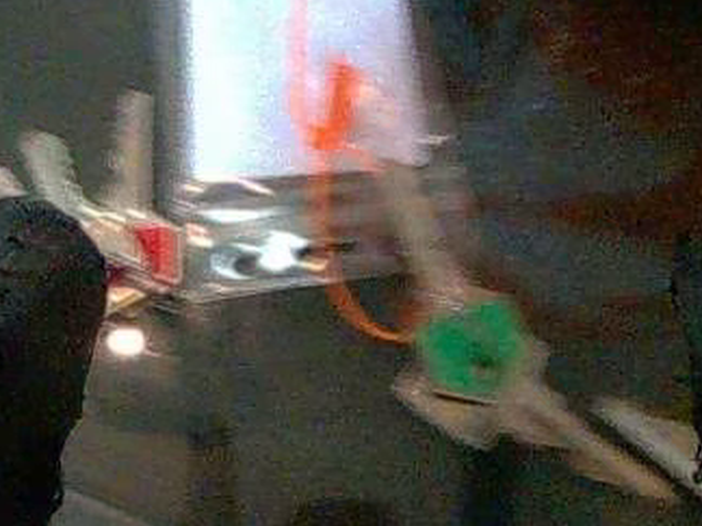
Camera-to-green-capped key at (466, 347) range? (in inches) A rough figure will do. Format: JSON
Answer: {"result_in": 7}
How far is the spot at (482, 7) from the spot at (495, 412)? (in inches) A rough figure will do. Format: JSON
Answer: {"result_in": 4}
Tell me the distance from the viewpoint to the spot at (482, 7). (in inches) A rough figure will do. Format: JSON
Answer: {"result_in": 8}
